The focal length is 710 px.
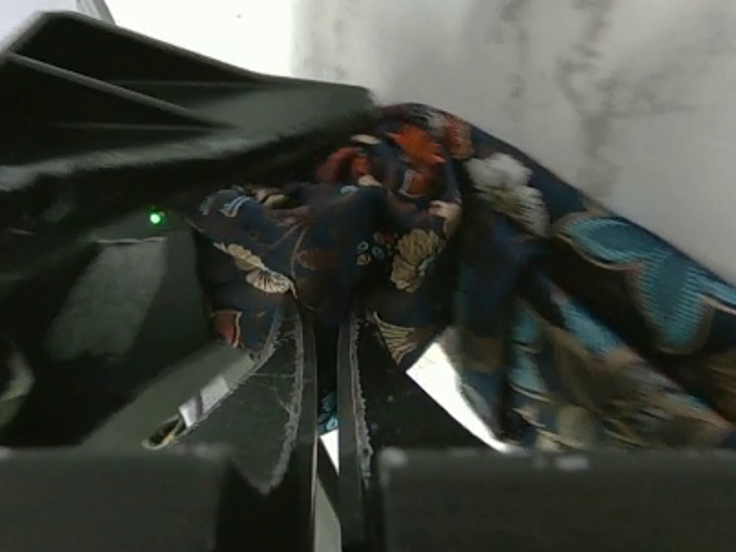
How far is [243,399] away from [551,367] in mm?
57

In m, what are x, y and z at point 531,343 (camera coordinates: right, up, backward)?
(0.029, -0.012, -0.129)

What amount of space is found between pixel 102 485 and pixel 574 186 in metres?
0.10

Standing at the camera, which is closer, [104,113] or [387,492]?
[387,492]

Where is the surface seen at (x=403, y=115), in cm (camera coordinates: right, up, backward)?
(0.8, 3.5, -15.5)

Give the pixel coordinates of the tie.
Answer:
(620, 327)

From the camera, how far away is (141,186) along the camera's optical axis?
0.13 meters

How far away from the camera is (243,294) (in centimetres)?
15.6

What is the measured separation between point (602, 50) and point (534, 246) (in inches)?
1.40

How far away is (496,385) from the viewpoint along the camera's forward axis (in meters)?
0.14

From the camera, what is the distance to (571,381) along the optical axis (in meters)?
0.12

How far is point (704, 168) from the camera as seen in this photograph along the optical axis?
98 millimetres

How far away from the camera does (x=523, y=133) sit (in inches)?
5.11

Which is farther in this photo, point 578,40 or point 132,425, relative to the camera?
point 132,425

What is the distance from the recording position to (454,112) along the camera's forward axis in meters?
0.15

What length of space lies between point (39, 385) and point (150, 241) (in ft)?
0.16

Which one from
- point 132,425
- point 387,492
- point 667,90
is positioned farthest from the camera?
point 132,425

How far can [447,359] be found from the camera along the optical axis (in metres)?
0.18
